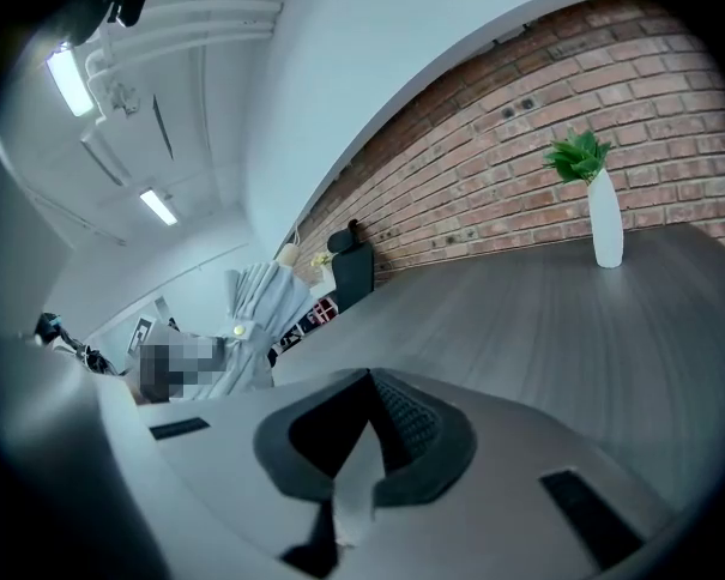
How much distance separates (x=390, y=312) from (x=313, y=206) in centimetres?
132.8

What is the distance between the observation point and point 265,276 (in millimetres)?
197

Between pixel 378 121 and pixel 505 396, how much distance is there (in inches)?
36.74

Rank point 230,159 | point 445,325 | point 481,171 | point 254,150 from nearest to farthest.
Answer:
1. point 445,325
2. point 481,171
3. point 254,150
4. point 230,159

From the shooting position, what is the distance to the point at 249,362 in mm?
155

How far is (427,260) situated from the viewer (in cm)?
87.8

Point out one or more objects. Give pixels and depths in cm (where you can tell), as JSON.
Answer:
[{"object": "table", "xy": [562, 327]}, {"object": "umbrella", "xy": [265, 306], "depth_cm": 18.6}, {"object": "vase", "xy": [604, 224]}]

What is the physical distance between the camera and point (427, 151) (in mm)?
596

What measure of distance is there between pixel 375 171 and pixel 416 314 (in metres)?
0.776

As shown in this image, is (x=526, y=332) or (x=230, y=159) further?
(x=230, y=159)

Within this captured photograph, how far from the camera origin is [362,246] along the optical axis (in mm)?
1024

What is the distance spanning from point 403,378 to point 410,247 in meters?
0.896

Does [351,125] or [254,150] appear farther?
[254,150]

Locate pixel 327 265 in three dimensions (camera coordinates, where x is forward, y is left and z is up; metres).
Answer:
(1.563, 0.305, 0.214)

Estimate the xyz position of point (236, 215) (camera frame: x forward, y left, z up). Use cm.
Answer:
(369.7, 305.3, 176.3)

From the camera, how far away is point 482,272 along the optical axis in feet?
1.676

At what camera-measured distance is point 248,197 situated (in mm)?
2764

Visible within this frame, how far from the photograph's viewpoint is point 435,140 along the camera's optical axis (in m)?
0.545
